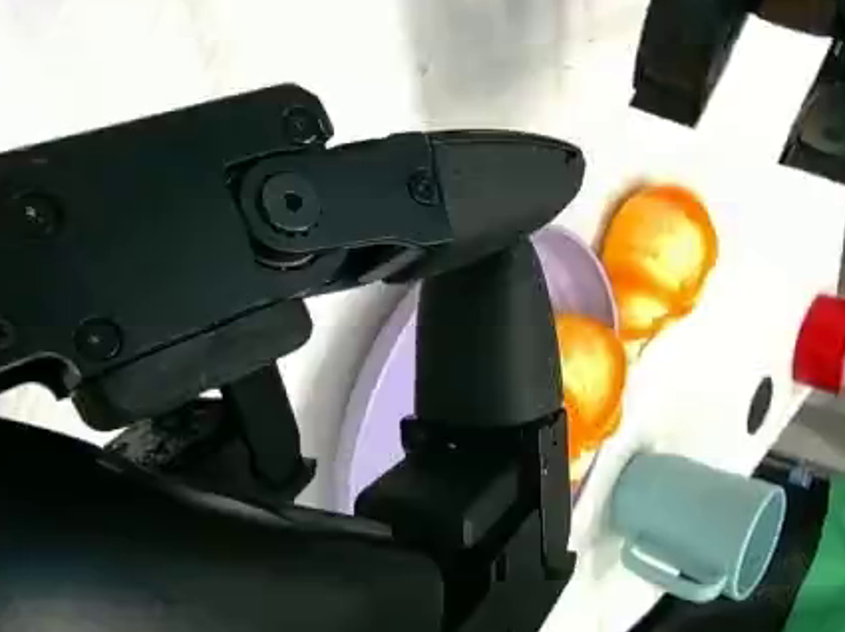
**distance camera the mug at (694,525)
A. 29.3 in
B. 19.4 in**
B.

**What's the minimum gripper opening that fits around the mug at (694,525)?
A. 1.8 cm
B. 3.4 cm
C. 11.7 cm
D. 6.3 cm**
C.

